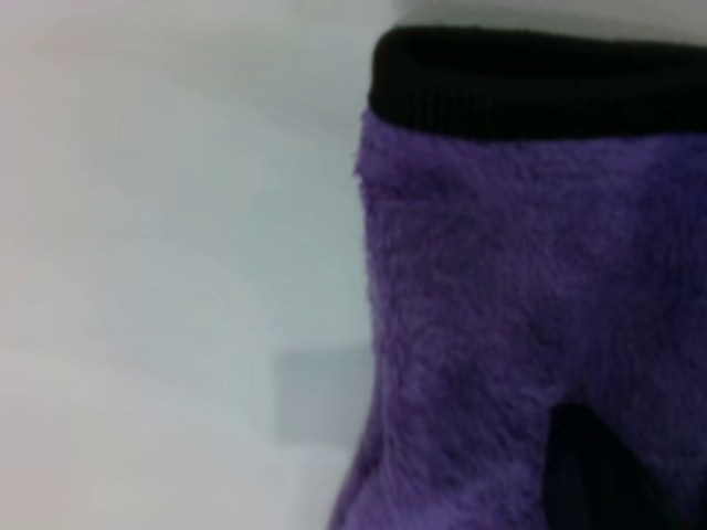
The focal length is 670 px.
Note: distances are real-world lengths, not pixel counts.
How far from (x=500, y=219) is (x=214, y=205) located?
54mm

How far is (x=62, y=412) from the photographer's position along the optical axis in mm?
153

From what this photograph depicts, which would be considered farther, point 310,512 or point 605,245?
point 310,512

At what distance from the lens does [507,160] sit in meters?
0.115

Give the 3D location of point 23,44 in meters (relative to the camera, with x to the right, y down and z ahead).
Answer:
(-0.058, -0.041, 0.122)

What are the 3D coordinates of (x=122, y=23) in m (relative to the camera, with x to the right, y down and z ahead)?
(-0.040, -0.043, 0.119)

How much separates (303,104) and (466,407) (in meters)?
0.063

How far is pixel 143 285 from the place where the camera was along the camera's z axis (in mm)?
138

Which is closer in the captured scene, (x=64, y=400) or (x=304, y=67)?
(x=304, y=67)

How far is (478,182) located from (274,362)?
0.057 meters

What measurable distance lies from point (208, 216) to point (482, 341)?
5.7 cm

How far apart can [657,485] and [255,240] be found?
0.085 metres

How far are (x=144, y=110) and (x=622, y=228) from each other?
8.7cm

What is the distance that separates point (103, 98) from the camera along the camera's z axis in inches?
4.90

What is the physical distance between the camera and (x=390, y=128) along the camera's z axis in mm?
119

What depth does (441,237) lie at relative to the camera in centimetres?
12.1

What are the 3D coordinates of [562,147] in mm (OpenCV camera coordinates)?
(36, -21, 113)

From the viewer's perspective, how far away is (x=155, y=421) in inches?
5.94

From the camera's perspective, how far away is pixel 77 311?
0.467ft

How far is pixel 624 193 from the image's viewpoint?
11.3 centimetres

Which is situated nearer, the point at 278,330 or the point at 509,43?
the point at 509,43
